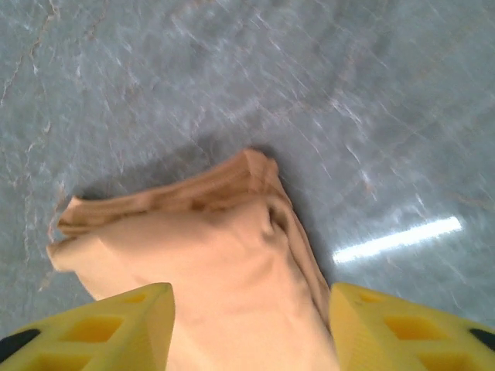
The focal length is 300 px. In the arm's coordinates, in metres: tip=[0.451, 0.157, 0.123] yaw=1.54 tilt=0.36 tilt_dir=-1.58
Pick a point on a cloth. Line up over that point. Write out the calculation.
Cloth: pixel (219, 233)
Going straight down, the gripper lands at: (311, 170)
Offset right in the image ≈ -0.039 m
Offset up in the image ≈ -0.024 m
Image right, in the arm's axes = (cos(yaw), sin(yaw)) = (cos(1.54), sin(1.54)) = (0.031, 1.000)
Image up, in the arm's axes = (-sin(yaw), cos(yaw)) = (-1.000, 0.031)
Move = offset right * image right + offset up * image up = -0.039 * (0.031, 1.000) + (-0.024) * (-1.000, 0.031) = (0.023, -0.040) m
Target = tip + move = (0.451, 0.157) + (0.023, -0.040) = (0.474, 0.117) m
Distance to move = sqrt(0.023^2 + (-0.040)^2) = 0.046 m
Lined up before moving (within 0.02 m)? 0.046 >= 0.02, so no
